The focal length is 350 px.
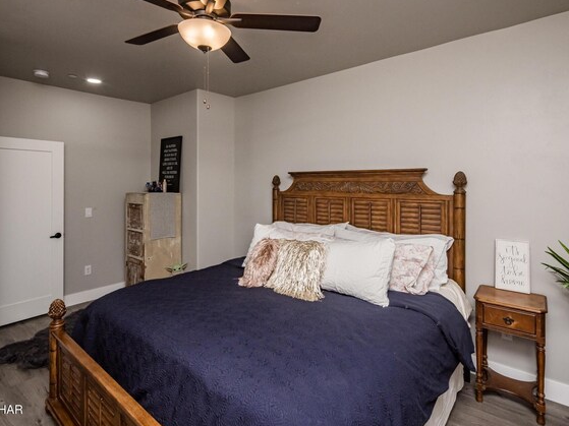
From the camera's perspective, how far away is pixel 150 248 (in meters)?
4.06

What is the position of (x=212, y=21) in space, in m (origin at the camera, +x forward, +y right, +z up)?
(1.64, -0.34, 0.91)

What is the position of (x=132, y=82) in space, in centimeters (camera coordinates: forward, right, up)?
(381, -168, 144)

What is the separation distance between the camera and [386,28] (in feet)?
8.21

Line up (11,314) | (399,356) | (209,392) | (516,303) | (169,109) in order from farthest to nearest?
(169,109) > (11,314) > (516,303) > (399,356) > (209,392)

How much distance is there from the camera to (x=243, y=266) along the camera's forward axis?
301 cm

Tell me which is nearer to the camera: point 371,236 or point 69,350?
point 69,350

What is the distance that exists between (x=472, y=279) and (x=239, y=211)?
267 cm

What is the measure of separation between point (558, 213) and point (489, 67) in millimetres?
1140

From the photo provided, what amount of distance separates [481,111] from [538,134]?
41 cm

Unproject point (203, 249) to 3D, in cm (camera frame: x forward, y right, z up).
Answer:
(413, -97, -44)

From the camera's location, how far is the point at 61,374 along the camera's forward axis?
6.99 ft

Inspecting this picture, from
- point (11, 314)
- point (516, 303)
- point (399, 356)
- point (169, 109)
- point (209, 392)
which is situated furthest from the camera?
point (169, 109)

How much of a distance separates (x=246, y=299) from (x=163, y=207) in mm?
2312

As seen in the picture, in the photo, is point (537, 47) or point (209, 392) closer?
point (209, 392)

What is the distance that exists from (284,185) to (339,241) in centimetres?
147

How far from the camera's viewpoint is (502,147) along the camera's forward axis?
256cm

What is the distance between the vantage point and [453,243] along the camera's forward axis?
274cm

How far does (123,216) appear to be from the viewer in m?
4.71

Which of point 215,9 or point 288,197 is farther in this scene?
point 288,197

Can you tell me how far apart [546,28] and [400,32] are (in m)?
0.93

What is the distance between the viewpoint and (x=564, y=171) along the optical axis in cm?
235

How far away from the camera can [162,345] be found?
1634mm
